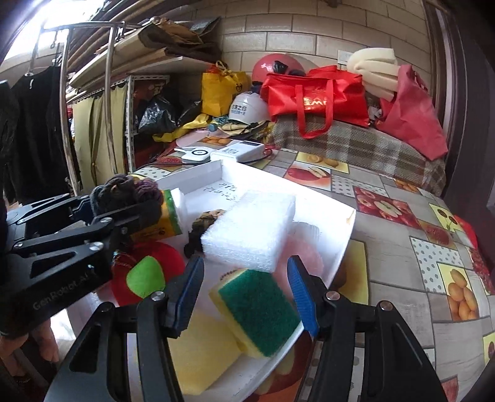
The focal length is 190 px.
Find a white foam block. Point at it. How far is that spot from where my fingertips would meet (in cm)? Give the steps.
Where the fingertips would meet: pixel (247, 262), depth ~ 12.9 cm
White foam block: pixel (248, 236), depth ~ 12.1 cm
Forward = object depth - fingertip depth = 12.1 - 12.9 = -0.8 cm
Right of the fingertips ~ 0.1 cm
Down from the fingertips ~ -1.9 cm
Straight-line distance = sqrt(forward**2 + right**2 + down**2) = sqrt((-0.8)**2 + 0.1**2 + (-1.9)**2) = 2.1 cm
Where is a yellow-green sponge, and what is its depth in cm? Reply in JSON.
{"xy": [256, 311], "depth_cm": 10.5}
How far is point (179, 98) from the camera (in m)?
0.938
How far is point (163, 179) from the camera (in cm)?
26.5
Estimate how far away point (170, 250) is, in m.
0.144
